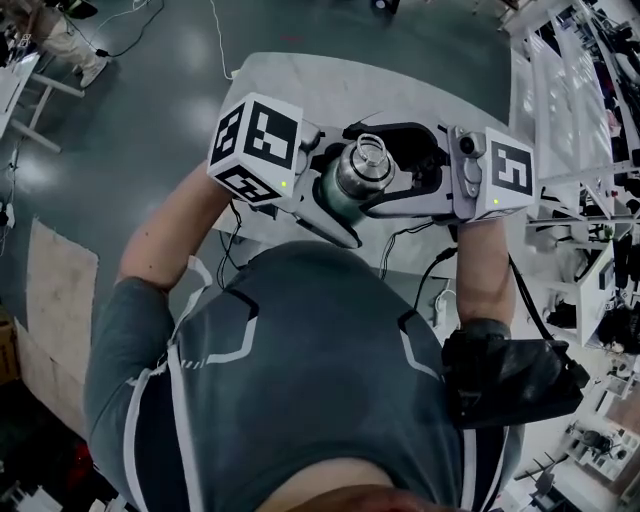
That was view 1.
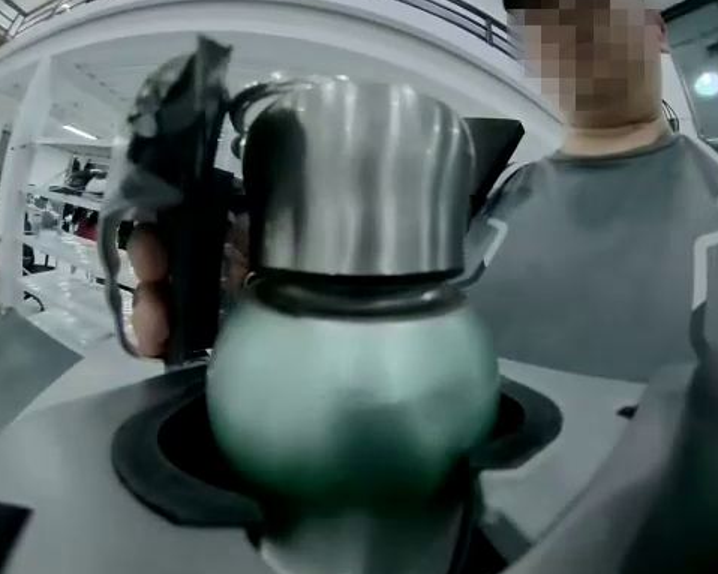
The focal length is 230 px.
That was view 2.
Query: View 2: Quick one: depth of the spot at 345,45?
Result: 91.0 centimeters
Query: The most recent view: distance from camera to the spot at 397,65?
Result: 102.3 centimeters
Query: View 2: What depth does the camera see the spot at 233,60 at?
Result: 126.6 centimeters
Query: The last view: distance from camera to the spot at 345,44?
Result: 90.6 centimeters
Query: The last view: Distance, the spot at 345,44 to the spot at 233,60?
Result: 128.2 centimeters
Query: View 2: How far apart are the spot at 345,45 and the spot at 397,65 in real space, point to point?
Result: 36.2 centimeters
